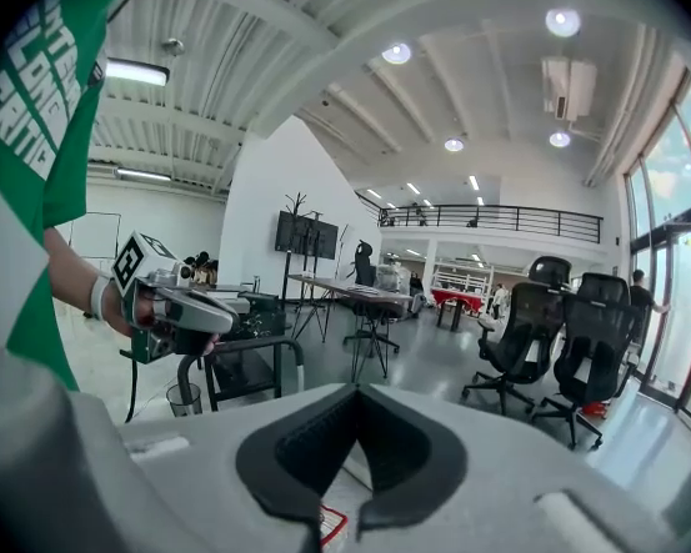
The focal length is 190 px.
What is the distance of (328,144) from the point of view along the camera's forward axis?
6.097 m

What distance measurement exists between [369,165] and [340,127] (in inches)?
64.79

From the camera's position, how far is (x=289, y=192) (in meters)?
3.067

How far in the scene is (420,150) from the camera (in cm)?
517.2

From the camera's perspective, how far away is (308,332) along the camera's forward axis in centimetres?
227.8

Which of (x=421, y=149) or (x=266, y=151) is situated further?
(x=421, y=149)

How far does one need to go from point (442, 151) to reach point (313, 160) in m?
4.188

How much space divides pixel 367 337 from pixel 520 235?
514.1 centimetres

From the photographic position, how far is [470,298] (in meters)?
2.886

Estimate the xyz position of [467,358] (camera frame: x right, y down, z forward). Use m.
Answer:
(1.553, 1.039, 1.965)

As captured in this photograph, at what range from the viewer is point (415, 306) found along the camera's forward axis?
3.814 m

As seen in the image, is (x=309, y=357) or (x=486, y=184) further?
(x=486, y=184)

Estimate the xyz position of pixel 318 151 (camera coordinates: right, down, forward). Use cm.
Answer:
(-56.4, -246.0, 335.0)

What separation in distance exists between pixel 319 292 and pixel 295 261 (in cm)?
86.0

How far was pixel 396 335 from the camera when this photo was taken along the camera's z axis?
8.586 ft

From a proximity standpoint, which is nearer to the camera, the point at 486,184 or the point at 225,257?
the point at 225,257

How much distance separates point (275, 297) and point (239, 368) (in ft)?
2.104

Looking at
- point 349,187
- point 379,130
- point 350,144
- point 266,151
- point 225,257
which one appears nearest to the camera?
point 225,257

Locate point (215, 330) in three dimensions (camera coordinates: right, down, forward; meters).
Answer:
(-0.145, 0.057, 0.182)

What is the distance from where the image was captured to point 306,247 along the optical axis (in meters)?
3.222

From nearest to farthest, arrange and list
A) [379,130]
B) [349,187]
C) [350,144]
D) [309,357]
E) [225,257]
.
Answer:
[309,357]
[225,257]
[349,187]
[379,130]
[350,144]

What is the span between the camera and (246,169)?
1921 mm

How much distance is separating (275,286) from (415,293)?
9.095ft
